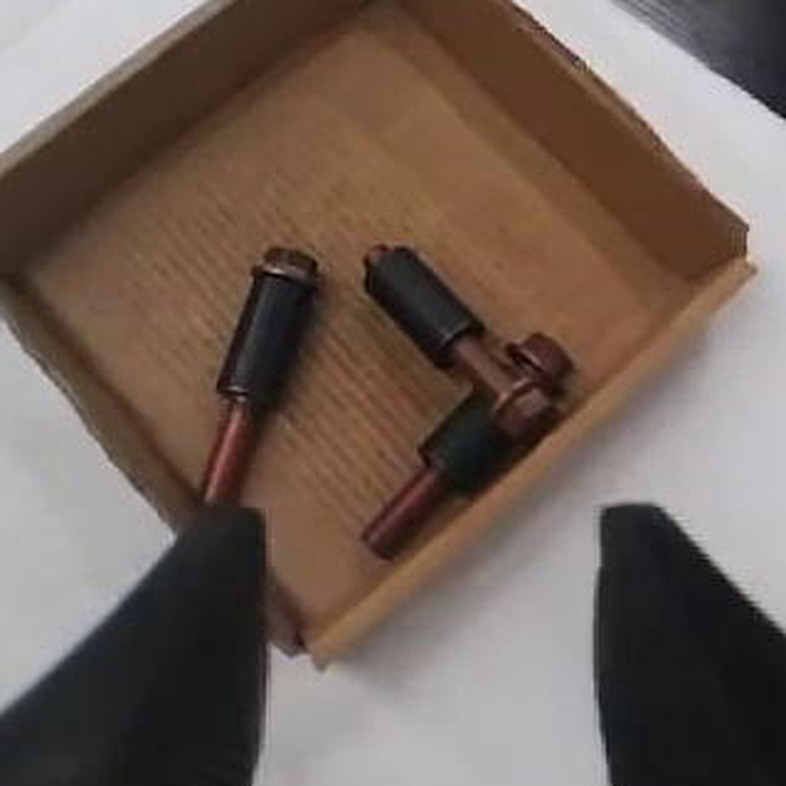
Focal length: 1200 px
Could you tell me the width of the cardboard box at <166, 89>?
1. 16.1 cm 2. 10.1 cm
1.
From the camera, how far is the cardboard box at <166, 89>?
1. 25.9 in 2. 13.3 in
2.
